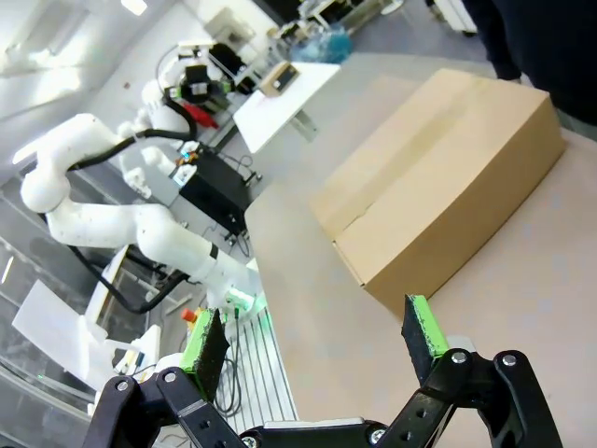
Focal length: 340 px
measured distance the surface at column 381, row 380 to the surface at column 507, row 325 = 187 mm
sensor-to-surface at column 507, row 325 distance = 331 mm
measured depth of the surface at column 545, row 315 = 298 mm
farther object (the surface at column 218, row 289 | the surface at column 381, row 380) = The surface at column 218, row 289
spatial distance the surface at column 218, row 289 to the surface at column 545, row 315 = 736 mm
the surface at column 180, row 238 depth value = 787 mm
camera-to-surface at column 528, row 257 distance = 357 mm
